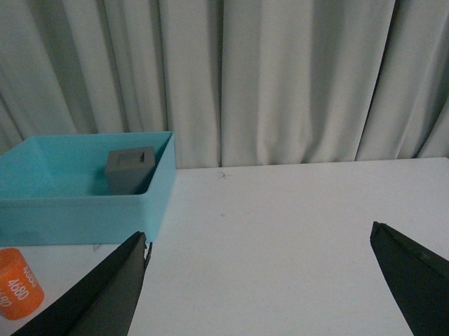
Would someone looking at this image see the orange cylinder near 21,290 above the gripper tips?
Nope
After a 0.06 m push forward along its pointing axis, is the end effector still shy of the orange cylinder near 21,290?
Yep
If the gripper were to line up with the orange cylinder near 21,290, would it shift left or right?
Left
